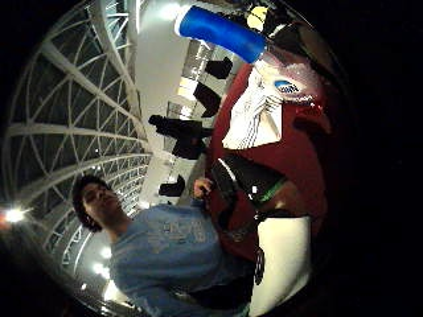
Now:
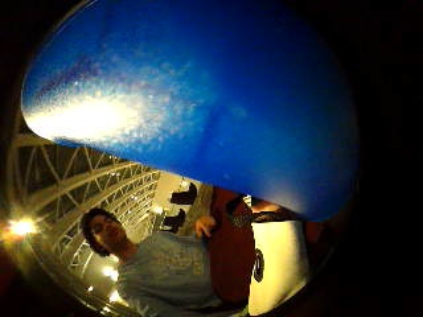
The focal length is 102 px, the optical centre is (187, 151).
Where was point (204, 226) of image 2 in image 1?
[203, 183]
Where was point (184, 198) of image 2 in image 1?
[172, 191]
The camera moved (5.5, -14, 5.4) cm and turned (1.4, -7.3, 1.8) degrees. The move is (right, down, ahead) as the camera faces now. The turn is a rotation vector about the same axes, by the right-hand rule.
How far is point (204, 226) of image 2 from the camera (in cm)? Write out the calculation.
Match in image 1: (203, 183)
Lens distortion: too large to triangulate
Depth by eye: about 33.6 cm
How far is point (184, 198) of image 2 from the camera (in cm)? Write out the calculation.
Match in image 1: (172, 191)
Lens distortion: small
Corrected for the turn = (172, 191) rotated by (-1.4, 7.3, -1.8) degrees = (186, 194)
Shift in y = 194 - 198 = -4 px, too small to triangulate
Depth by eye: about 319.7 cm
